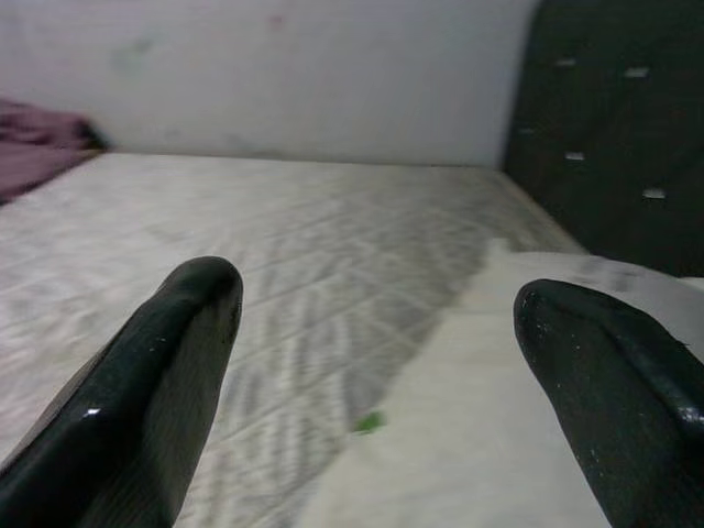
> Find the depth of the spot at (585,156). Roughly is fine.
929 mm, roughly.
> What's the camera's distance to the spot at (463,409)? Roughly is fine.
358 mm or so.
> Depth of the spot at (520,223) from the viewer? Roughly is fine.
Maybe 1051 mm.
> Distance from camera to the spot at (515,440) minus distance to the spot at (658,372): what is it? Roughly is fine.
The spot at (515,440) sits 259 mm further back.
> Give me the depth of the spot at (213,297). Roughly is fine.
It's 84 mm away.
